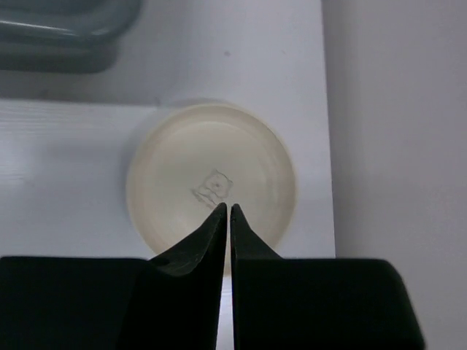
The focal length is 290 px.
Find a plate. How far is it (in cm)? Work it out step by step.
Position in the image: (211, 181)
Edges: (127, 181), (294, 173)
Size in the image = √((294 - 127)² + (181 - 173)²) = 167 px
Actual size ≈ 21.0 cm
Distance from the camera = focal length × actual size / size in the image = 290 × 21.0 / 167 = 36.5 cm
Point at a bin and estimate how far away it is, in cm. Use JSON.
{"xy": [65, 36], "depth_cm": 18.5}
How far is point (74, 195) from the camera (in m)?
0.31
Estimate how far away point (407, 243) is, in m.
0.32
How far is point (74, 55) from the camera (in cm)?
25.0
